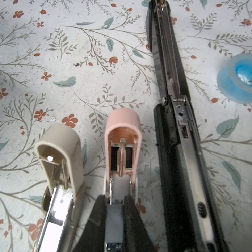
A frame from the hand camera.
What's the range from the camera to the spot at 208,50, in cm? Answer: ~19.6cm.
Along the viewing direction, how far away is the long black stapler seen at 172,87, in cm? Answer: ~14.2cm.
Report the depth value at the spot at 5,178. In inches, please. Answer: ~5.1in.
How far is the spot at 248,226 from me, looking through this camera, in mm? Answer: ~131mm.
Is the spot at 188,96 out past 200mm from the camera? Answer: Nope.
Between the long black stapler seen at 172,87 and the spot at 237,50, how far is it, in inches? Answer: ~5.1in.
